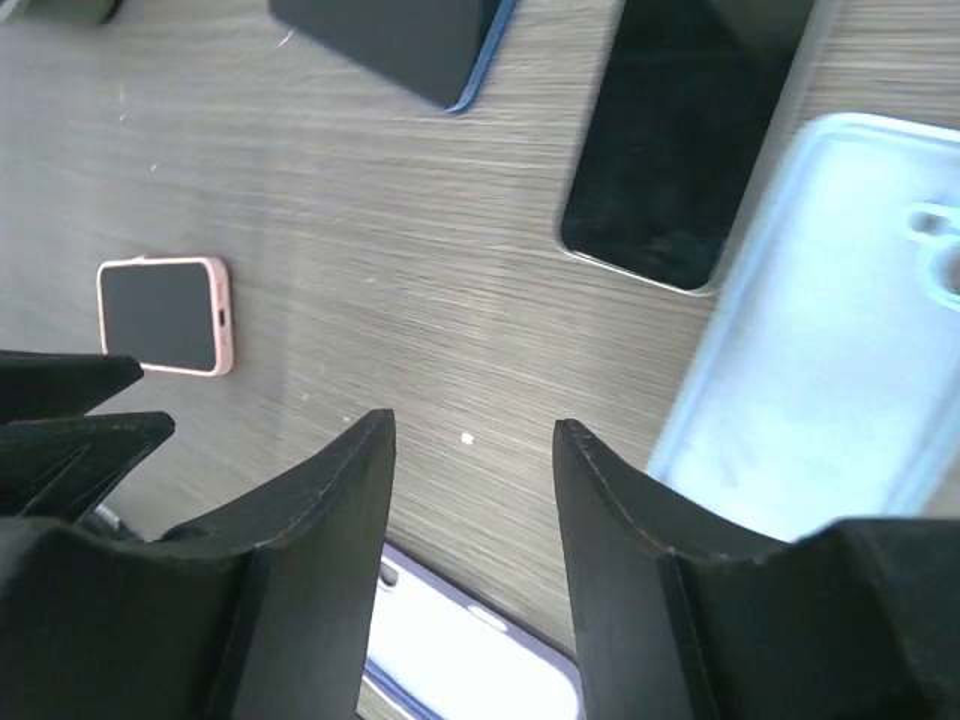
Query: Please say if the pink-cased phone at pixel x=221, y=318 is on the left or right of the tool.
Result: Left.
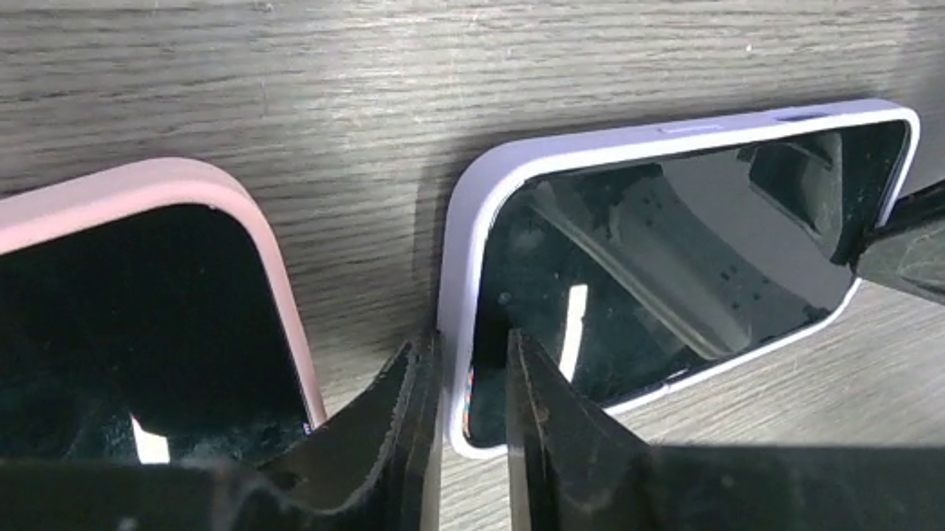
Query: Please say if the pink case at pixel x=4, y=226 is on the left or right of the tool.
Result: Left.
